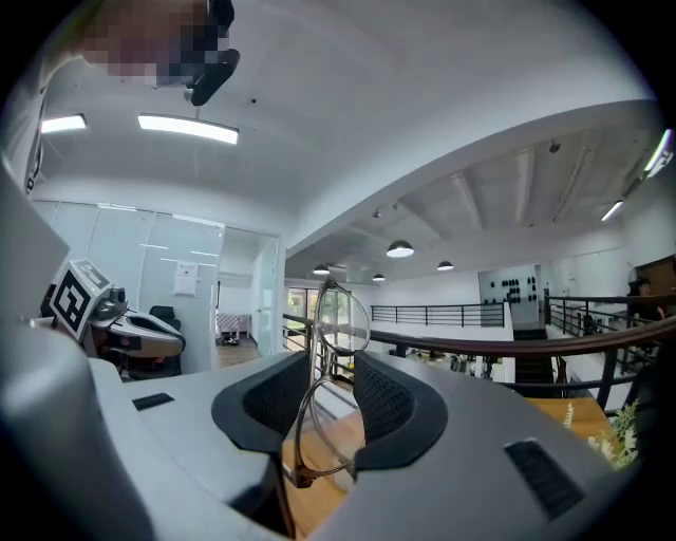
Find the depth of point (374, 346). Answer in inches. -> roughly 307.1 inches
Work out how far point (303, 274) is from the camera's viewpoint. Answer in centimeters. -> roughly 565.0 centimeters
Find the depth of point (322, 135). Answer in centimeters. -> roughly 196.8 centimeters
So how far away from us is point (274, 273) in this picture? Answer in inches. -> roughly 104.4 inches
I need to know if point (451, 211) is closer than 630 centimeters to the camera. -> yes
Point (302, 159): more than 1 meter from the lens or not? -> yes
